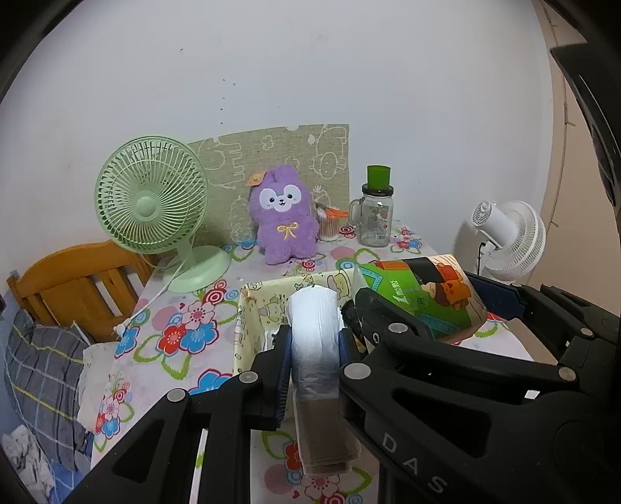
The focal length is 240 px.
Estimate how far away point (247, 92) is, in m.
0.416
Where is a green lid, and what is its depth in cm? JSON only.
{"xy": [378, 175], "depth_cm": 46.8}
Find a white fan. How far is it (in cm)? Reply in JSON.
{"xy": [514, 228], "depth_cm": 56.0}
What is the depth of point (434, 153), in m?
0.587
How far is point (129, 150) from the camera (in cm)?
25.3
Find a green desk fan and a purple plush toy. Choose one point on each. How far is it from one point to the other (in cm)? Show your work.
Green desk fan: pixel (151, 186), depth ≈ 29.4 cm
Purple plush toy: pixel (279, 205), depth ≈ 49.1 cm
Gap across the image ≈ 18.0 cm
Depth gap = 49.1 - 29.4 = 19.7 cm
Distance = √(gap across the image² + depth gap²) = √(18.0² + 19.7²) = 26.7 cm
